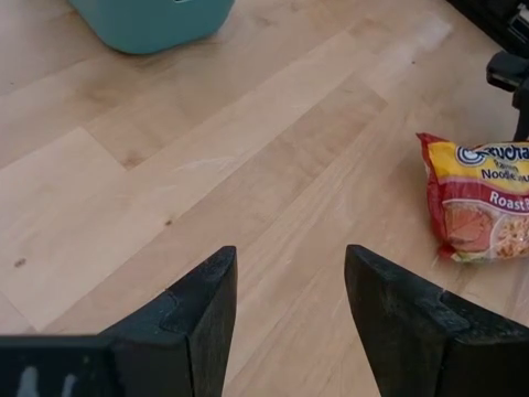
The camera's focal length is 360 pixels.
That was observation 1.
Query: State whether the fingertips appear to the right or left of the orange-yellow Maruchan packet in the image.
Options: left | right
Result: left
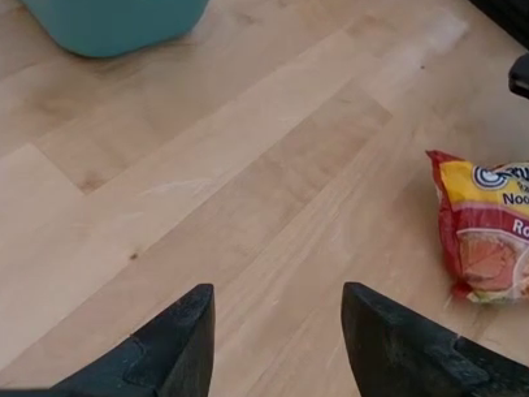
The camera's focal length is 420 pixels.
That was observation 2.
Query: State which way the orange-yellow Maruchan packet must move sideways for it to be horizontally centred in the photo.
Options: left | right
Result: left
